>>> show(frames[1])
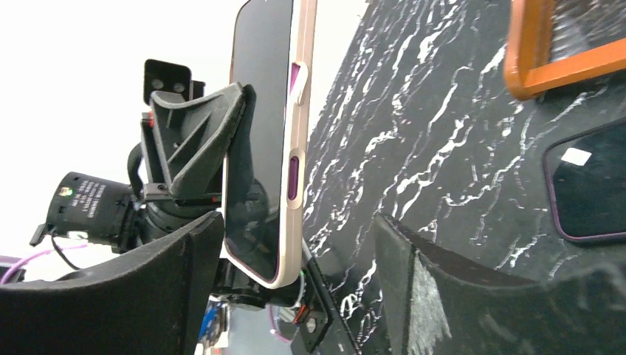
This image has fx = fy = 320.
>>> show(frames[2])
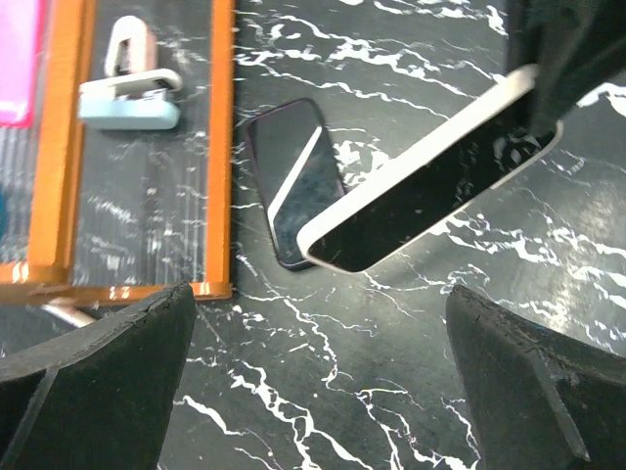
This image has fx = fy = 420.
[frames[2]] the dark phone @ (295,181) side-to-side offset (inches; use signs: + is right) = -1.0
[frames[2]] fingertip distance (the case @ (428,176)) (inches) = 3.8
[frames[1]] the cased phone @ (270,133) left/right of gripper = left
